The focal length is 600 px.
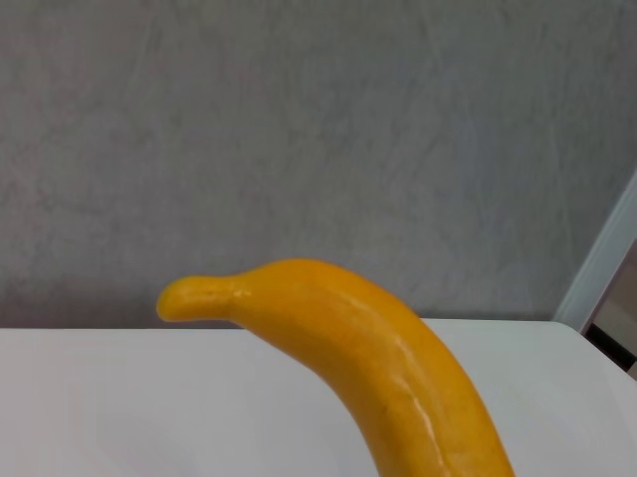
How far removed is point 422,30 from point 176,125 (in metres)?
0.226

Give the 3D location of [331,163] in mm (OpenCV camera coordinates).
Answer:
(19, -73, 570)

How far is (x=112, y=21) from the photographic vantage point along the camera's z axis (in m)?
0.448

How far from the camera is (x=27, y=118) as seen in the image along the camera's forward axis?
1.540 feet

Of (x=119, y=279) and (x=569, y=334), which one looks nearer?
(x=119, y=279)

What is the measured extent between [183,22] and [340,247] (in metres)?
0.270

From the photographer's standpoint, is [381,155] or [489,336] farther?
[489,336]

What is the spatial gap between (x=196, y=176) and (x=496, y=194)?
318mm

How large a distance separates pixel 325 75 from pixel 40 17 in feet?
0.732

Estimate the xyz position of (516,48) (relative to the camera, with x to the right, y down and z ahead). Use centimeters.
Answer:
(18.8, -17.8, 56.3)

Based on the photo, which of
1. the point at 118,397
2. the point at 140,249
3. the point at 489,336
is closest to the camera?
the point at 118,397

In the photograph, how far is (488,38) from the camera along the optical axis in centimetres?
54.9

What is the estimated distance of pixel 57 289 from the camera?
55.6 centimetres

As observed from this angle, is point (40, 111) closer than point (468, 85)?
Yes

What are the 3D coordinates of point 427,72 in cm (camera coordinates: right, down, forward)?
(10.4, -15.3, 54.9)

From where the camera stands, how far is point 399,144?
1.907 ft

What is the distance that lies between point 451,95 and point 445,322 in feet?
0.893

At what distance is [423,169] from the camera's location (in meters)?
0.605

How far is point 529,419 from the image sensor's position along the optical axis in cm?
58.0

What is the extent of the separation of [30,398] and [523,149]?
0.504 metres

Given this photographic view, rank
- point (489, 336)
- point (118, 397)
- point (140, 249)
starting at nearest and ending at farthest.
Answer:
point (118, 397) → point (140, 249) → point (489, 336)

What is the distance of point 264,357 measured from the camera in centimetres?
56.2

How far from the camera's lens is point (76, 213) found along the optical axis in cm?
52.3
